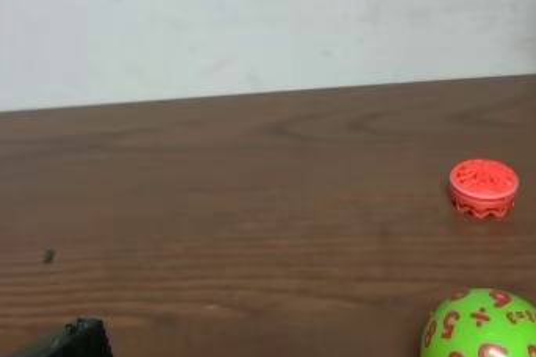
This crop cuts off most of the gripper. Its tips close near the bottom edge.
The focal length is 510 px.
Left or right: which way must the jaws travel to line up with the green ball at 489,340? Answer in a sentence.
The lateral correction needed for the green ball at 489,340 is to the right.
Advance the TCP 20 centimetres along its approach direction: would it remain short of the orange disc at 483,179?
yes
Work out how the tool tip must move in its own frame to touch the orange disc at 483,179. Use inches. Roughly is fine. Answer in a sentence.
Measured from the fingertips in the end effector's frame, the orange disc at 483,179 lies 4 inches to the right, 4 inches down and 11 inches forward.
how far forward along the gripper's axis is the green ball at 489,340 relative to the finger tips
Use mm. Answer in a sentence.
The axial distance from the jaws to the green ball at 489,340 is 92 millimetres.
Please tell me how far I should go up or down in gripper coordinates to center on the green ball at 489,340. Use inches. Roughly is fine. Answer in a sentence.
For the arm to point straight at the green ball at 489,340, its up/down shift in the gripper's frame is 4 inches down.
